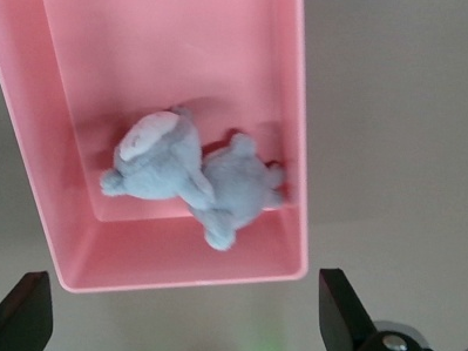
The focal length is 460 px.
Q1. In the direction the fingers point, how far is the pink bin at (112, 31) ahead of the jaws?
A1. 0.295 m

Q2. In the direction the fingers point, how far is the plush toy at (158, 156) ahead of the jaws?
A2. 0.245 m

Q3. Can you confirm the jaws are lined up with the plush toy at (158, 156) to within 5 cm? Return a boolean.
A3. True

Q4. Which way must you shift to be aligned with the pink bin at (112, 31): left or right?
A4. Left

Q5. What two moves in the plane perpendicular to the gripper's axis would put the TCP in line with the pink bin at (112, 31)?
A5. Left by 0.087 m and up by 0.106 m

